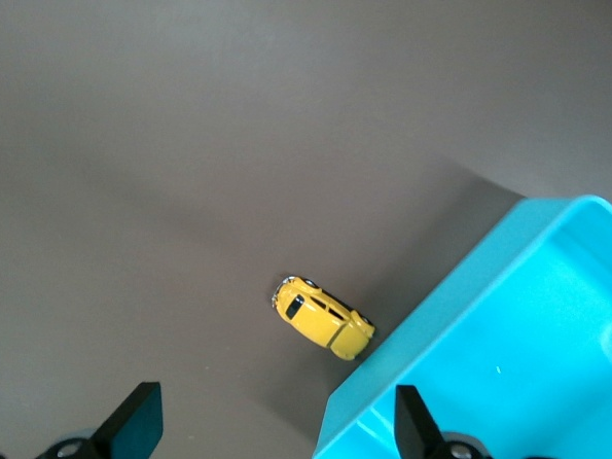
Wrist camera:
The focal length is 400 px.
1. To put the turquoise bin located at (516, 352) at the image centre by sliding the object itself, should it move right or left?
left
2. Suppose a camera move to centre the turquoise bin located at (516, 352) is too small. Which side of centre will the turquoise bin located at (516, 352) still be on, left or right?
right
